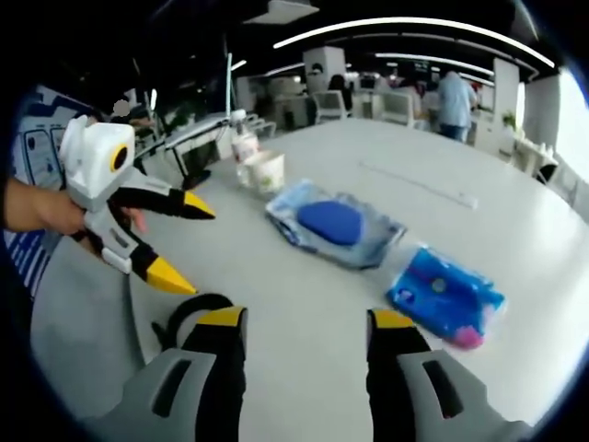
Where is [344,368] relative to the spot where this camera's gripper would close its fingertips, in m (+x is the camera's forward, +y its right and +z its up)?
(0.014, 0.027, -0.079)

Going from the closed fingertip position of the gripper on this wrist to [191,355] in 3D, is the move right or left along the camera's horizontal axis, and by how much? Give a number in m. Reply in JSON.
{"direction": "left", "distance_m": 0.056}

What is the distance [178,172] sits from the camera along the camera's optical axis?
1484 millimetres

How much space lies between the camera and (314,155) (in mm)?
543

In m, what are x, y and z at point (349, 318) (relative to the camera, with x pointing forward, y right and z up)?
(0.183, 0.048, -0.098)

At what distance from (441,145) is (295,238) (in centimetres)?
68.5

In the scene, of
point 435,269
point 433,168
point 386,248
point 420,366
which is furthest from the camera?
point 433,168

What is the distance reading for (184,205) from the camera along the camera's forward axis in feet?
0.653

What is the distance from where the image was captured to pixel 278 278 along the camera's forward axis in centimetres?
23.4

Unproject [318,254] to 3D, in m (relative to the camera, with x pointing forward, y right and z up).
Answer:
(0.256, 0.020, -0.041)

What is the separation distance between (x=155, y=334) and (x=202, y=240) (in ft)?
0.595

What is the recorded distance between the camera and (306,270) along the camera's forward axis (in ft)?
0.786

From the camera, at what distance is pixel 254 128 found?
211.7 centimetres

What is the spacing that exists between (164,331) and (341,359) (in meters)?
0.211

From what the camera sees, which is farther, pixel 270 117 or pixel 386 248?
pixel 270 117

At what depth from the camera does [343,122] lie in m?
0.912

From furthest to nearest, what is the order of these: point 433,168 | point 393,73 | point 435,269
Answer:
point 393,73 > point 433,168 > point 435,269

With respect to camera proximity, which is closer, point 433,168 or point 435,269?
point 435,269

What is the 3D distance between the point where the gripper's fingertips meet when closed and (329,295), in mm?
86

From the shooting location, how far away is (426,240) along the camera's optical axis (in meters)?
0.246

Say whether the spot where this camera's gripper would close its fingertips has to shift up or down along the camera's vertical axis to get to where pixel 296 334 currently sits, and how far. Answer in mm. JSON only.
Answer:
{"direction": "down", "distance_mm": 57}

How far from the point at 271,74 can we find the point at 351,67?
6.404ft

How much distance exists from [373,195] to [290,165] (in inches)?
9.76

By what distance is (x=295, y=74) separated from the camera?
3643 mm

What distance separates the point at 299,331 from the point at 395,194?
0.297m

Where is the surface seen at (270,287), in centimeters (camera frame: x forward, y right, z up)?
(22.5, -4.0, -7.7)

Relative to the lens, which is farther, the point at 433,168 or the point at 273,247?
the point at 433,168
